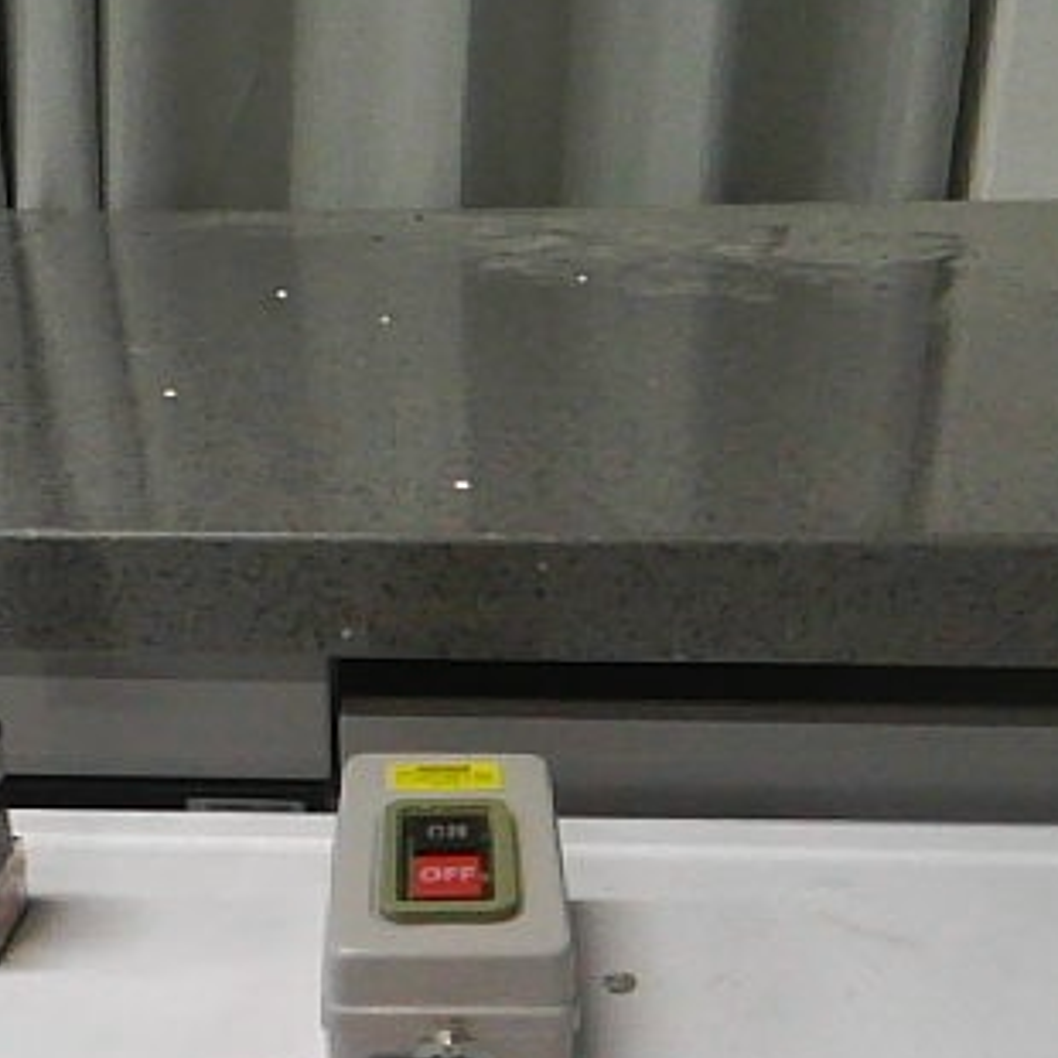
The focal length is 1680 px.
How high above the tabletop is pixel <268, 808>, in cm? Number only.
0.0
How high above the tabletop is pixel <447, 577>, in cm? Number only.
8.3
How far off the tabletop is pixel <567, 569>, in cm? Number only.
8.6
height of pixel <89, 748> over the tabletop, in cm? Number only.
1.8
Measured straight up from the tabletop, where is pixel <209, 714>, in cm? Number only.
3.0
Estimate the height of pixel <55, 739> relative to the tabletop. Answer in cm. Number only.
2.1
